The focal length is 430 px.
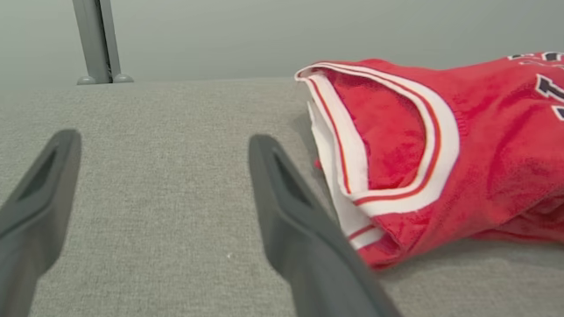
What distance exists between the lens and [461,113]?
0.992 feet

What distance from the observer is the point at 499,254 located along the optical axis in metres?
0.296

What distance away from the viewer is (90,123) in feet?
1.250

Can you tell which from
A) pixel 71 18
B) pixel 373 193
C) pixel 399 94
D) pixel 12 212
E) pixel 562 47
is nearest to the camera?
pixel 12 212

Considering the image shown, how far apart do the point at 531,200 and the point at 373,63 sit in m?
0.151

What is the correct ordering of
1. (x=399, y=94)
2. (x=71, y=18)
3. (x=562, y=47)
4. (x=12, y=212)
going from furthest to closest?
1. (x=562, y=47)
2. (x=71, y=18)
3. (x=399, y=94)
4. (x=12, y=212)

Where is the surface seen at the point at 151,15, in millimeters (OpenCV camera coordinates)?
(-215, -244, 690)

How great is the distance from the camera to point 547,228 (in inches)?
11.65

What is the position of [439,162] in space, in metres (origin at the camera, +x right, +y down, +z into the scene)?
(0.088, 0.001, 0.281)

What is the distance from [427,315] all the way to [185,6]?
594mm

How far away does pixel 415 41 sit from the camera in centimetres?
78.1

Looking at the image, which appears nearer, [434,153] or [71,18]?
[434,153]

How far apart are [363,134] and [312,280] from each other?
0.250 metres

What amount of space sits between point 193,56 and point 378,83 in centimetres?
47.3

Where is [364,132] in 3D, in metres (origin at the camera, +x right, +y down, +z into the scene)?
(0.055, -0.019, 0.322)

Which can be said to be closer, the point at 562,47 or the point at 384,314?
the point at 384,314

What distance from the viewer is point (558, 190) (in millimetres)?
264

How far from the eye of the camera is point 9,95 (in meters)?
0.440

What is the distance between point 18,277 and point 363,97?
11.87 inches

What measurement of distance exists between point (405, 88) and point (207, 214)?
166mm

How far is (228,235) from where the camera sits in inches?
11.04

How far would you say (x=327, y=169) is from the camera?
314 millimetres

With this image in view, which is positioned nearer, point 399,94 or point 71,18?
point 399,94
